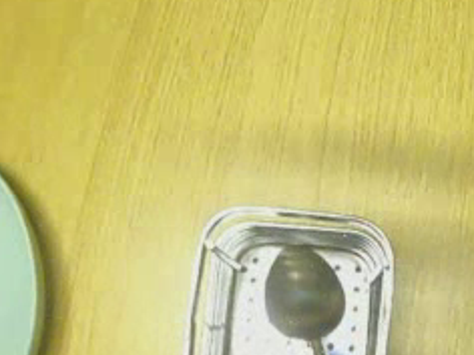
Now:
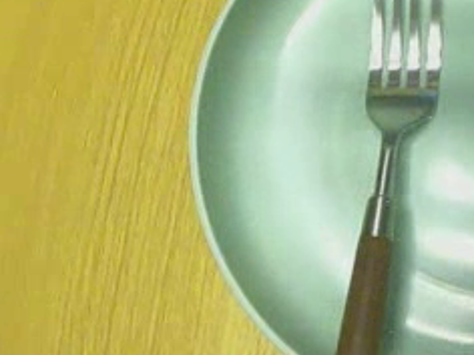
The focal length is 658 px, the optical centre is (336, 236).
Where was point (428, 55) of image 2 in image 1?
out of view
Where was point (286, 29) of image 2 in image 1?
out of view
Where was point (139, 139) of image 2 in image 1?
out of view
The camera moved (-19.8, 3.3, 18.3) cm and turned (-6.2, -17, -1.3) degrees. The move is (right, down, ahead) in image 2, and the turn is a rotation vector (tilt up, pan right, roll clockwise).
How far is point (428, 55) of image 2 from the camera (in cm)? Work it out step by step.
Same point in image 1: out of view, so can't triangulate
Estimated depth ~ 21.7 cm
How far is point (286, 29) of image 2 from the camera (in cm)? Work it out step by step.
Same point in image 1: out of view, so can't triangulate
Estimated depth ~ 22.4 cm
